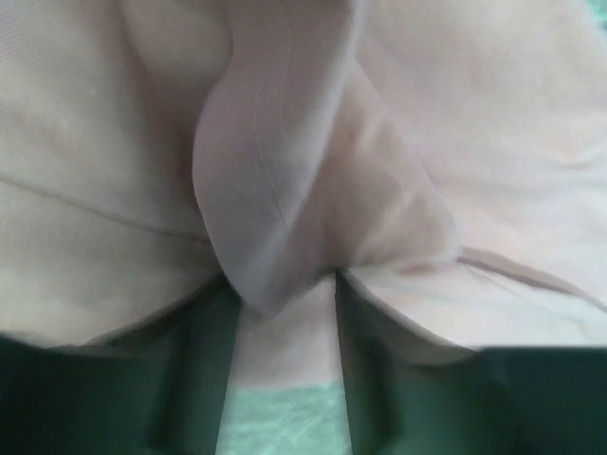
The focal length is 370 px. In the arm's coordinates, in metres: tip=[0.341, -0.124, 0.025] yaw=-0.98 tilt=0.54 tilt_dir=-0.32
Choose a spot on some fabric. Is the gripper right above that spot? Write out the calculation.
Fabric: pixel (384, 137)
Spot straight below the gripper: (287, 273)
Error right in the image ~ 0.032 m
Error up in the image ~ 0.055 m
Image right, in the arm's axes = (cos(yaw), sin(yaw)) = (cos(-0.98), sin(-0.98)) = (0.557, -0.830)
Image up, in the arm's axes = (-sin(yaw), cos(yaw)) = (0.830, 0.557)
Move = error right * image right + error up * image up = 0.032 * (0.557, -0.830) + 0.055 * (0.830, 0.557) = (0.063, 0.004) m
Goal = tip + move = (0.341, -0.124) + (0.063, 0.004) = (0.404, -0.120) m
Distance to move = sqrt(0.063**2 + 0.004**2) = 0.063 m
Lined up (within 0.02 m)? 0.063 >= 0.02, so no
